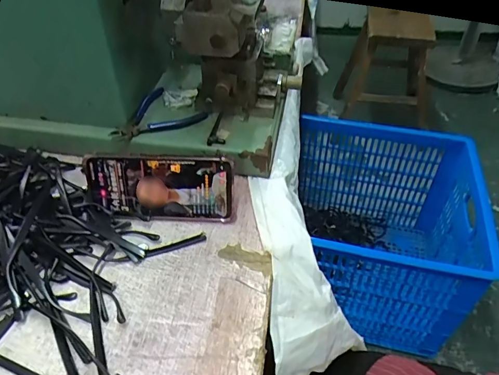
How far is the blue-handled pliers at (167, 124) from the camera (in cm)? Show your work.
Opposite edges: (109, 134), (209, 113)
True span across the line of sight ≈ 13.2 cm
Span in the image = √((209 − 109)² + (134 − 113)²) = 102 px
Focal length ≈ 410 px
Depth = focal length × true span ÷ span in the image = 410 × 13.2 ÷ 102 = 53.1 cm
